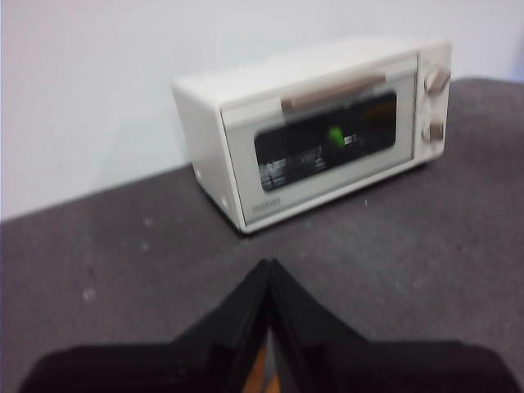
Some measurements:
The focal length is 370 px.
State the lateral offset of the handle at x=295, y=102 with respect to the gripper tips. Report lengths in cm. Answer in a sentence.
Measured left/right from the fingertips, the handle at x=295, y=102 sits 3.1 centimeters to the right.
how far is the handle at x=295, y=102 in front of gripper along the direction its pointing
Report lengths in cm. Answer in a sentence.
Measured along the approach axis, the fingertips are short of the handle at x=295, y=102 by 33.8 centimeters.
